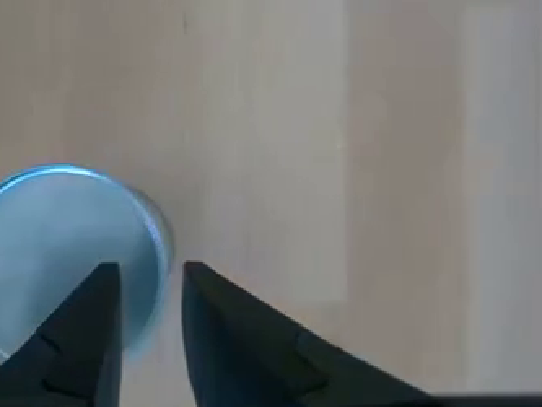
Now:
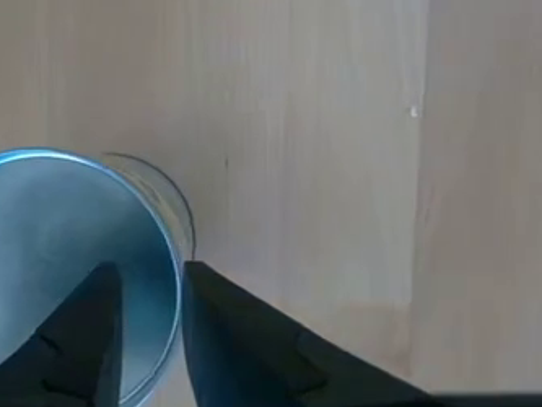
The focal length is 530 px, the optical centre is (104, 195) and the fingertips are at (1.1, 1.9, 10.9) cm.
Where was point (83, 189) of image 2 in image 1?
[94, 200]
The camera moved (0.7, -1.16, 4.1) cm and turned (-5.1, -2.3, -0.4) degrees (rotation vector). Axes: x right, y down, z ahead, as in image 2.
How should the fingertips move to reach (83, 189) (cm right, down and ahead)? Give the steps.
Match in image 1: (94, 200)
Lens distortion: small
With the camera's turn undone = (94, 200) rotated by (5.1, 2.3, 0.4) degrees = (115, 153)
Disparity in y = 153 - 189 = -36 px
Pixels from centre = 153 - 195 = -42 px
Depth = (focal length × move down - pixels from centre × move ahead) / disparity = (530 × (-1.16) - (-42) × 4.1) / (-36) = (-614.8 - (-172.2)) / (-36) = -442.6 / (-36) = 12.3 cm
Right of the camera = (x - centre x) × depth / focal length = (83 - 104) × 12.3 / 530 = -0.5 cm
Down from the camera = (y - centre y) × depth / focal length = (189 - 195) × 12.3 / 530 = -0.1 cm
Offset = (right, down, depth) - fingertips = (-0.5, -0.1, 12.3) - (1.1, 1.9, 10.9) = (-1.6, -2.0, 1.4) cm
Between the fingers? no
